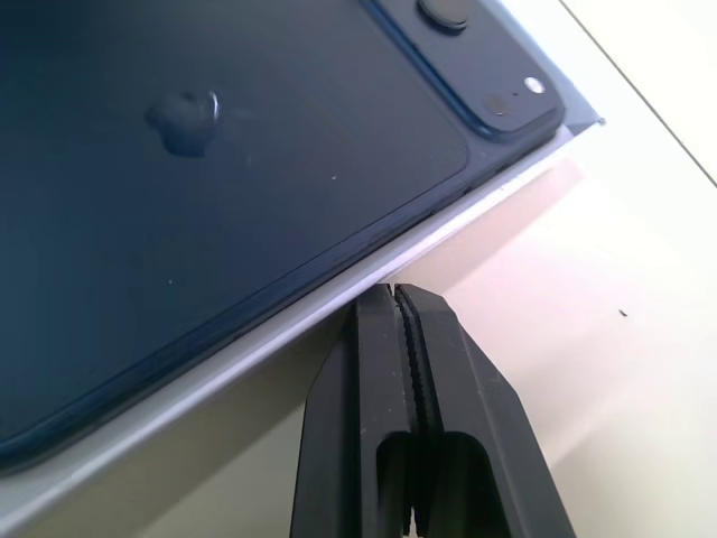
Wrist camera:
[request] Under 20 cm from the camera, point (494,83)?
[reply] yes
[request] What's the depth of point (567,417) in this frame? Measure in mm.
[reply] Around 107 mm.
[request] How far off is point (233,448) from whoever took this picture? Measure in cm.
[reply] 8.5 cm from the camera.
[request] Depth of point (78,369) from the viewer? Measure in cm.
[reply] I'd estimate 6.3 cm.
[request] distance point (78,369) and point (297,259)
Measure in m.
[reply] I'd say 0.037 m.
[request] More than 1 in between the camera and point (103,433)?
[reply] yes
